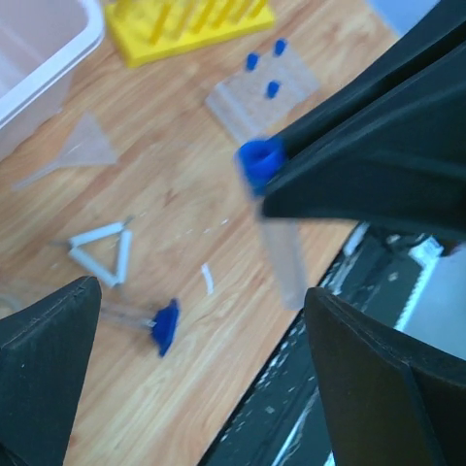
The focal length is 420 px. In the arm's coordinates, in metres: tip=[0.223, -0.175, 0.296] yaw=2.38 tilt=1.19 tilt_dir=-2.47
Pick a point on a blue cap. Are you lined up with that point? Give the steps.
Blue cap: pixel (261, 154)
Spot straight below the gripper: (103, 334)
Offset right in the picture ≈ 0.006 m
Offset up in the picture ≈ 0.036 m
Picture right, in the arm's axes = (cos(yaw), sin(yaw)) = (cos(2.38), sin(2.38)) = (-0.724, 0.690)
Picture up, in the arm's axes = (-sin(yaw), cos(yaw)) = (-0.690, -0.724)
Move = offset right · picture right + offset up · picture up = 0.006 · (-0.724, 0.690) + 0.036 · (-0.690, -0.724) = (-0.029, -0.022) m
New position = tip + move = (0.223, -0.175) + (-0.029, -0.022) = (0.194, -0.197) m
Length of the move = √((-0.029)² + (-0.022)²) = 0.036 m
Lined up (within 0.02 m)? 0.036 ≥ 0.02, so no
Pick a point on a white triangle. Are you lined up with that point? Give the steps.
White triangle: pixel (86, 150)
Spot straight below the gripper: (103, 334)
Offset right in the picture ≈ -0.036 m
Offset up in the picture ≈ 0.184 m
Picture right, in the arm's axes = (cos(yaw), sin(yaw)) = (cos(2.38), sin(2.38)) = (-0.724, 0.690)
Picture up, in the arm's axes = (-sin(yaw), cos(yaw)) = (-0.690, -0.724)
Move = offset right · picture right + offset up · picture up = -0.036 · (-0.724, 0.690) + 0.184 · (-0.690, -0.724) = (-0.101, -0.158) m
New position = tip + move = (0.223, -0.175) + (-0.101, -0.158) = (0.122, -0.333) m
Length of the move = √((-0.101)² + (-0.158)²) = 0.188 m
Lined up (within 0.02 m)? 0.188 ≥ 0.02, so no
